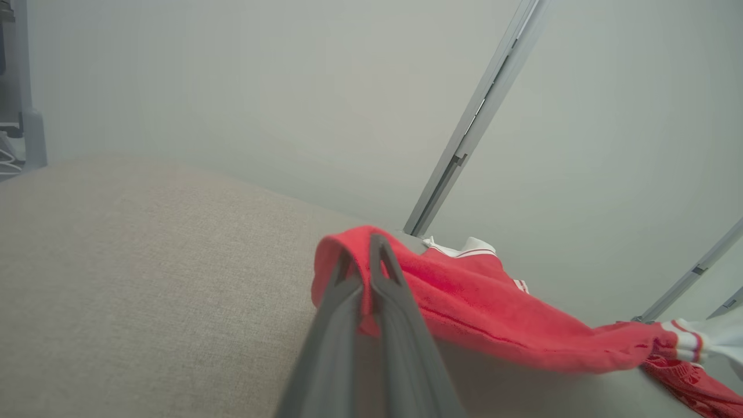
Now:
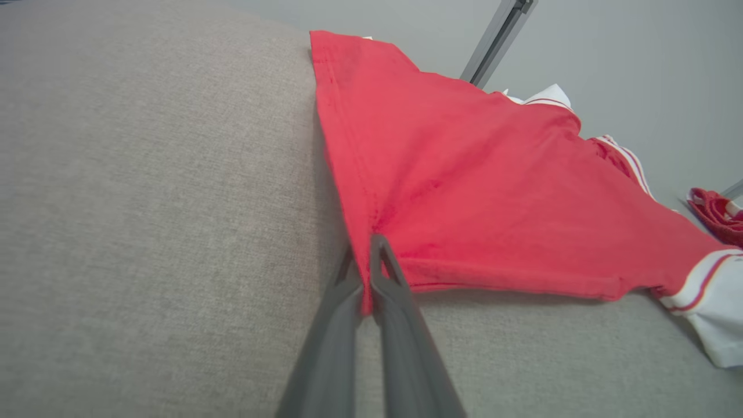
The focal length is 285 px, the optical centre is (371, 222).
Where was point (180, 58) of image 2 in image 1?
[154, 257]
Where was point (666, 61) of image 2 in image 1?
[581, 197]
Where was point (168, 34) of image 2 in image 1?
[147, 226]
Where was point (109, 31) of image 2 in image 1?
[94, 227]
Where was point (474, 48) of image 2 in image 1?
[422, 190]
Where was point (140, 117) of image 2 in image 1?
[107, 335]
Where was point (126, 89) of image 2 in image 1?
[100, 300]
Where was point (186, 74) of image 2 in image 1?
[156, 275]
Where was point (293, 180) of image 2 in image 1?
[237, 392]
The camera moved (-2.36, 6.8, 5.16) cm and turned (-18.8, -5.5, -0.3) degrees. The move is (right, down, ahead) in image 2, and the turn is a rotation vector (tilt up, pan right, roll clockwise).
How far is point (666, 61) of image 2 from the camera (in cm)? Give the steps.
Same point in image 1: (581, 197)
Lens distortion: too large to triangulate
Depth ≈ 61.6 cm
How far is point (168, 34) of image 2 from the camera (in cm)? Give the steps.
Same point in image 1: (147, 226)
Lens distortion: too large to triangulate
Depth ≈ 22.5 cm
